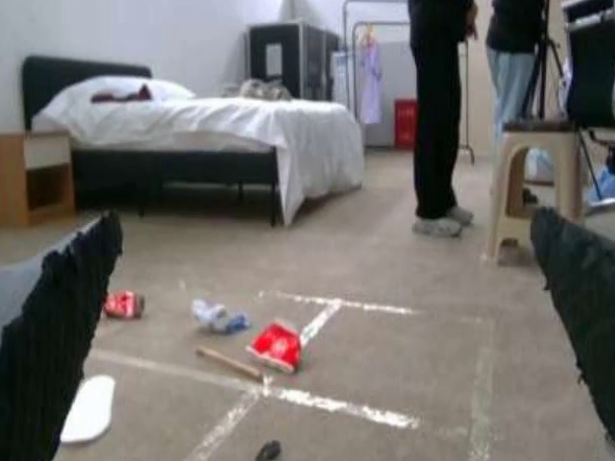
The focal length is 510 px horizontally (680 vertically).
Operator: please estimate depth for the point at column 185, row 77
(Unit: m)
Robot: The point at column 185, row 77 sits about 5.339 m away.
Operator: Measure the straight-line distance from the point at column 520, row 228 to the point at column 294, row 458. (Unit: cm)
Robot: My estimate is 155.5 cm.
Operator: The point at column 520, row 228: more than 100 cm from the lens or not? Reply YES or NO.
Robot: YES
